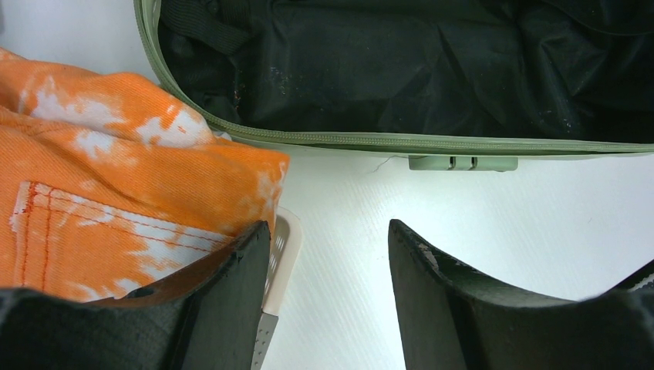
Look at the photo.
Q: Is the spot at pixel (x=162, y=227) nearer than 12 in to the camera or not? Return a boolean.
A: True
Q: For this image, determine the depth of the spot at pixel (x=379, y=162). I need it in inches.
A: Roughly 12.3 in.
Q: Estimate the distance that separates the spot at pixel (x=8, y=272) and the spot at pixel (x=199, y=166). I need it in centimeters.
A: Looks like 8.5 cm.
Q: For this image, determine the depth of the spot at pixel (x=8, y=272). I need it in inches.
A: Around 5.2 in.
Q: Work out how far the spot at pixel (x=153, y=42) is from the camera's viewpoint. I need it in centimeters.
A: That's 17.9 cm.
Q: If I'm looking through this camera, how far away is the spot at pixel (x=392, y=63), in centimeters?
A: I'd say 29.4 cm.
